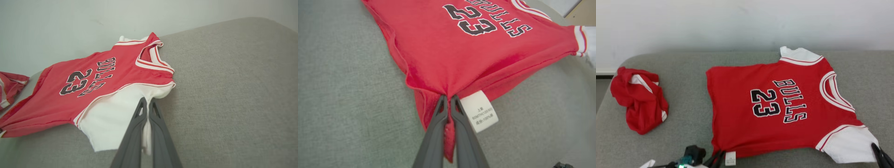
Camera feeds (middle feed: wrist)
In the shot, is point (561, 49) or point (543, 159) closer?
point (543, 159)

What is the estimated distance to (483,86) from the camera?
0.128 meters

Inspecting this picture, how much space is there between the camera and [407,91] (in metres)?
0.129

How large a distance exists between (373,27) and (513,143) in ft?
0.812

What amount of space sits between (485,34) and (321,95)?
225 millimetres

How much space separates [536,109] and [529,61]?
69 millimetres

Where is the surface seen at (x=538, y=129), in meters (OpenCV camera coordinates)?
(0.124, 0.065, 0.149)

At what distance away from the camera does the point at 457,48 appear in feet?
0.519

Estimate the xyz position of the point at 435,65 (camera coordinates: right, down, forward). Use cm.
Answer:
(-1.3, -1.8, 13.6)

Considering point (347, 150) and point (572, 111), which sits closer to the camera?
point (347, 150)

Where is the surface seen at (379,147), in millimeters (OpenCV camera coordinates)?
(-60, 60, 101)

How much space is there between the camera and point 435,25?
18.0 cm

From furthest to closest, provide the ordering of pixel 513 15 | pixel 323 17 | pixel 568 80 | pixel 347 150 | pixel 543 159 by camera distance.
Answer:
pixel 513 15 > pixel 568 80 > pixel 323 17 > pixel 543 159 > pixel 347 150

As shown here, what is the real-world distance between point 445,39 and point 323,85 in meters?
0.152

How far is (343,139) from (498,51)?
20.0cm

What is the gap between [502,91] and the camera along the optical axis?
5.68 inches

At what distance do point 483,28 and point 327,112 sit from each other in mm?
232

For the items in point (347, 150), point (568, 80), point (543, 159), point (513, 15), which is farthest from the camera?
point (513, 15)

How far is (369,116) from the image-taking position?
0.363ft

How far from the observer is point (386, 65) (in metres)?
0.139

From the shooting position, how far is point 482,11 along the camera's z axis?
0.748ft

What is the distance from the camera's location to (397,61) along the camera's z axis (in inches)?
5.42

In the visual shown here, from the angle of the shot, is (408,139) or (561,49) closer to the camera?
(408,139)
